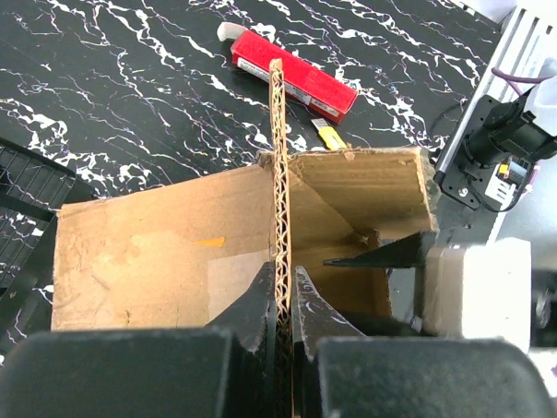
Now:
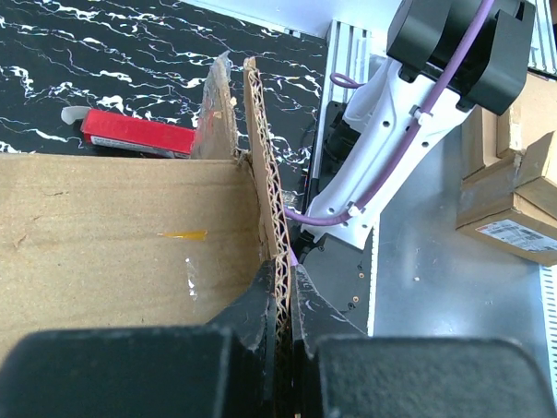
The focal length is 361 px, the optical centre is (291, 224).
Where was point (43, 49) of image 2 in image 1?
out of view
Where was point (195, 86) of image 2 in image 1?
[350, 37]
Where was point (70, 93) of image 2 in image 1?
[229, 11]
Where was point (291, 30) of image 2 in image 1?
[466, 6]
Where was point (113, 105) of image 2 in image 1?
[265, 34]
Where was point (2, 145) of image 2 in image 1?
[156, 44]
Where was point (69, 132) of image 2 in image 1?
[217, 49]
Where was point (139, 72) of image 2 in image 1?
[300, 8]
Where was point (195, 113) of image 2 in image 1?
[340, 66]
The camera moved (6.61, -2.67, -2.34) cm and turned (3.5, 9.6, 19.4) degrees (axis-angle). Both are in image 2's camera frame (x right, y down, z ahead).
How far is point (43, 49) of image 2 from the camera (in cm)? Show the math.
Match in image 1: out of view, so can't triangulate
Depth by eye ≈ 60.0 cm
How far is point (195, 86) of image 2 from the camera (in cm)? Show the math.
Match in image 1: (350, 37)
Lens distortion: small
With the camera's turn undone = (350, 37) rotated by (-3.5, -9.6, -19.4) degrees = (230, 65)
Disparity in x = 230 - 195 = 35 px
Pixels from centre = 230 - 291 = -61 px
Depth = (focal length * move right - pixels from centre * move ahead) / disparity = (361 * 6.61 - (-61) * (-2.34)) / 35 = (2386.21 - 142.74) / 35 = 2243.47 / 35 = 64.1 cm
